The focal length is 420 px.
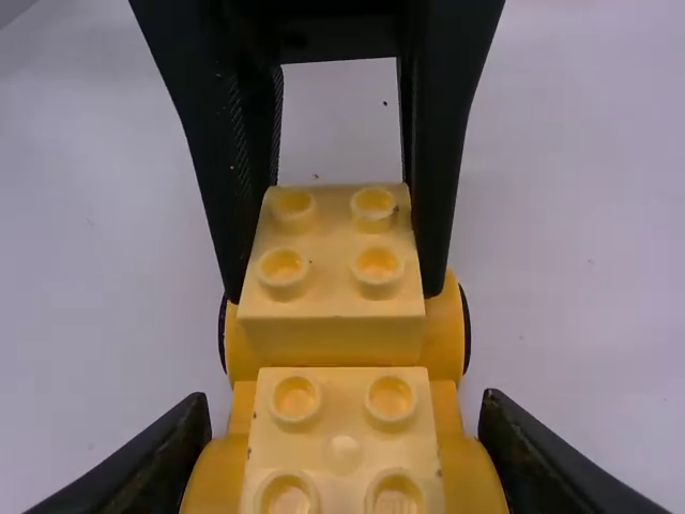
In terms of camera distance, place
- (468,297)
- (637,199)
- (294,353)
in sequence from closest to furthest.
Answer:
(294,353), (468,297), (637,199)

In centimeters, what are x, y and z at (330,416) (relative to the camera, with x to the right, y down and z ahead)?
(-0.2, 2.6, 7.2)

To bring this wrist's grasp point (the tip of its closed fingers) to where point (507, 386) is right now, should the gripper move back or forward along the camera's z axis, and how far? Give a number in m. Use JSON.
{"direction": "forward", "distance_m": 0.022}

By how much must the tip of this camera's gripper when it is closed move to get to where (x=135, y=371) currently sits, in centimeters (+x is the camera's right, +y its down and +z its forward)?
(-6.2, -0.3, 2.8)

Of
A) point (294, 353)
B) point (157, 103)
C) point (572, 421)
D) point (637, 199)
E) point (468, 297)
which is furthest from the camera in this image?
point (157, 103)

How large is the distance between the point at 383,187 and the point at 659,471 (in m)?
0.096

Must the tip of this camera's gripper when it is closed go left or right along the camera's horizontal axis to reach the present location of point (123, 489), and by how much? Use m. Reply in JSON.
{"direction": "left", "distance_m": 0.032}

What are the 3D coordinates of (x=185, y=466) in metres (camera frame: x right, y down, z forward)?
(-0.030, 0.039, 0.080)

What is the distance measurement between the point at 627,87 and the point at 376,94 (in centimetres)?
14.1

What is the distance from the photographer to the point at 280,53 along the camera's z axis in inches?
4.81

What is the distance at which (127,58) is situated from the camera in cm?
27.1

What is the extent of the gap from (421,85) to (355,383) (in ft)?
0.178

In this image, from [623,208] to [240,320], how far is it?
0.525 feet

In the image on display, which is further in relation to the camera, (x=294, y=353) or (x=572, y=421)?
(x=572, y=421)

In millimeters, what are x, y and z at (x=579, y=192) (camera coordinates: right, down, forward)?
(98, -29, 173)

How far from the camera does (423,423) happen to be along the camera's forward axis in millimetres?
71

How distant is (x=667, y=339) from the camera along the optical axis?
4.96 inches

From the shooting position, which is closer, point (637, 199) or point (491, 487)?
point (491, 487)

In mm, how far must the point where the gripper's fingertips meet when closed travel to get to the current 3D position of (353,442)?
26

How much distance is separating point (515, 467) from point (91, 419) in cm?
10.7

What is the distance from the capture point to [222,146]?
3.03 inches

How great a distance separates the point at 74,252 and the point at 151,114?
101 millimetres

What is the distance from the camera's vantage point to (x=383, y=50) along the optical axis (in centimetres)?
12.4

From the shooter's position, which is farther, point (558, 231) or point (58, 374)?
point (558, 231)

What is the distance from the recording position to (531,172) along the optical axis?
0.182 m

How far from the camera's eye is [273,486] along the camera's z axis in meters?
0.064

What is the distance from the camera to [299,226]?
0.090 metres
